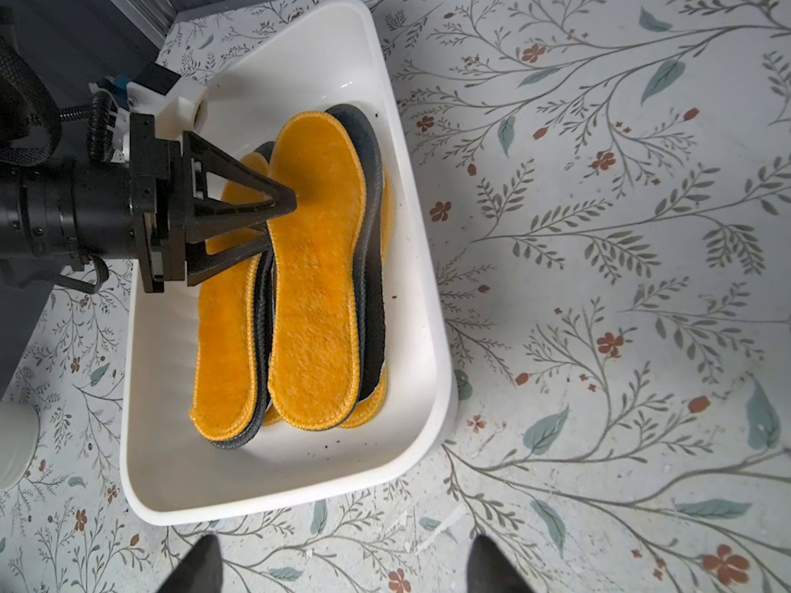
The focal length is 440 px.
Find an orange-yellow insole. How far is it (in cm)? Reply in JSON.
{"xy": [312, 379], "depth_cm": 28.5}
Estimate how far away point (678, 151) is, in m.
0.26
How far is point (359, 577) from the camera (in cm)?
27.9
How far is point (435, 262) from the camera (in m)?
0.32
